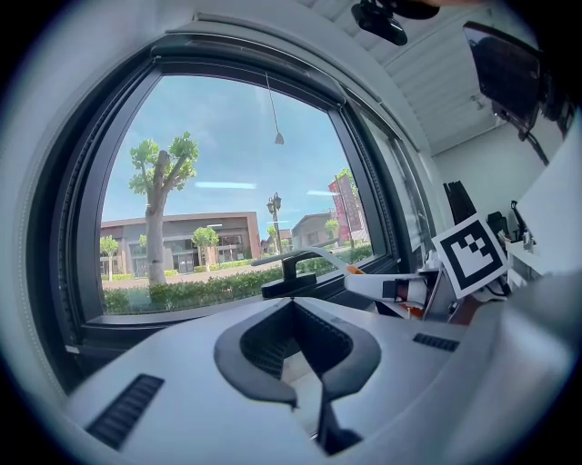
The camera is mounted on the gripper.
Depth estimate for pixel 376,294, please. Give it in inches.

around 5.6 inches

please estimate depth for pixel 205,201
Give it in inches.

around 10.9 inches

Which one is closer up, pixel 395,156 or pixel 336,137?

pixel 336,137

